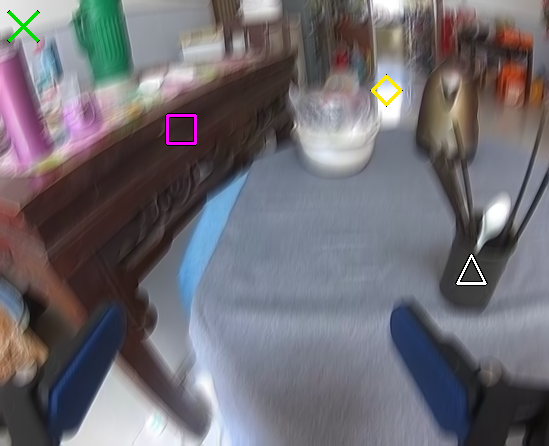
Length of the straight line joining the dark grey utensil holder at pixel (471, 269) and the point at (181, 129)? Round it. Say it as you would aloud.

forty-nine centimetres

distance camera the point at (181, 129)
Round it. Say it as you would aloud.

fifty-three centimetres

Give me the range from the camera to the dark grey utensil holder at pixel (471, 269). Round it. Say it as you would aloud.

thirty-one centimetres

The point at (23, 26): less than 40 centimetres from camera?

no

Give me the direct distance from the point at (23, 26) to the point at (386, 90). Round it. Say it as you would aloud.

three hundred sixty-one centimetres

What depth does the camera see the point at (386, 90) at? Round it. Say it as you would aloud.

three hundred forty-six centimetres

